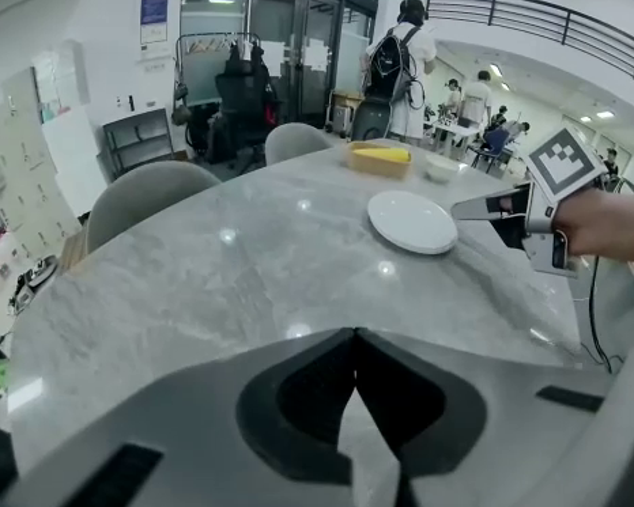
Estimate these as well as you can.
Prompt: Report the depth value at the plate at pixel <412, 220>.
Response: Its depth is about 323 millimetres.

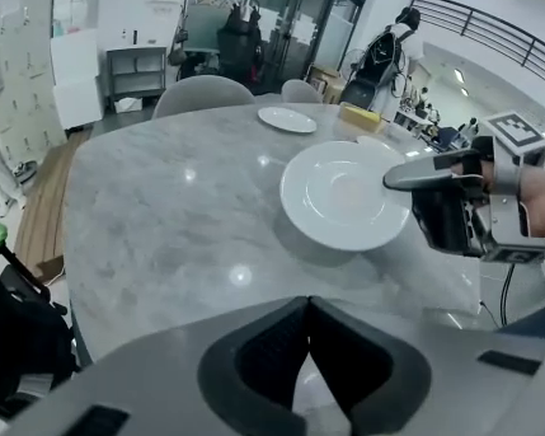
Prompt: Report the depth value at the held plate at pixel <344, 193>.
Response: Its depth is about 206 millimetres.

